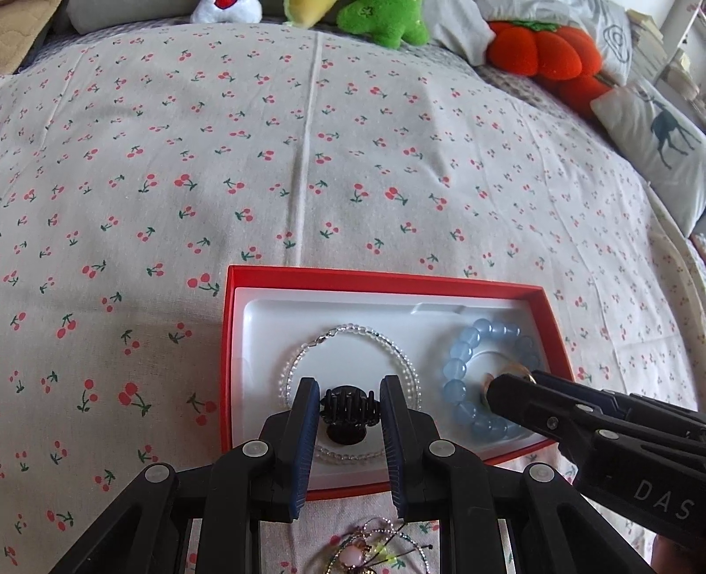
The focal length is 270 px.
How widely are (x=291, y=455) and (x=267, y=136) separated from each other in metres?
0.259

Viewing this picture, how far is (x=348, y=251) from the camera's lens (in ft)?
0.708

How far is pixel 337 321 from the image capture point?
0.152m

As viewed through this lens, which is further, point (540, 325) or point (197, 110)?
point (197, 110)

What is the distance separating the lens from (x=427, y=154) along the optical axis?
28.7cm

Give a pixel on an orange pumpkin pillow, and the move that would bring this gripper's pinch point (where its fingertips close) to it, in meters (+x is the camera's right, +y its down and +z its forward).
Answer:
(542, 50), offset (0.430, -0.592, 0.349)

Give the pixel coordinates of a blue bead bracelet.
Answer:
(477, 331)

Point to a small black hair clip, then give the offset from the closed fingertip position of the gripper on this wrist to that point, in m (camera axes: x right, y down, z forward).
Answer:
(348, 413), offset (-0.002, 0.010, -0.011)

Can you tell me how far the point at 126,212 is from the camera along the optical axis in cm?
18.1

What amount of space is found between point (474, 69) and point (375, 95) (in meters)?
0.513

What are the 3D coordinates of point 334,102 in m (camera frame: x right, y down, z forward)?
(-0.019, -0.195, 0.284)

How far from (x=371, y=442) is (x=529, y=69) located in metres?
0.822

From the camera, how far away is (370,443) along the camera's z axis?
0.422ft

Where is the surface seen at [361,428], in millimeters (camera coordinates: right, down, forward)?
(3, 54, 125)

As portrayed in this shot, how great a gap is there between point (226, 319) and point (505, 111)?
442 mm

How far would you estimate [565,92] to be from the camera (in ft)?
1.835

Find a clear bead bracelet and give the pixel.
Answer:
(353, 329)

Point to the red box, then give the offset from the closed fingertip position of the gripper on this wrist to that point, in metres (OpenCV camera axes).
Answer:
[384,275], offset (0.014, -0.045, 0.019)

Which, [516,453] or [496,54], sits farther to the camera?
[496,54]

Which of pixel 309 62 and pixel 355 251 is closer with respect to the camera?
pixel 355 251

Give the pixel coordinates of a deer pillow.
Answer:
(662, 132)

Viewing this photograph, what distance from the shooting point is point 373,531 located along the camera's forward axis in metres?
0.137

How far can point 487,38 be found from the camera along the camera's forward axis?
520 mm
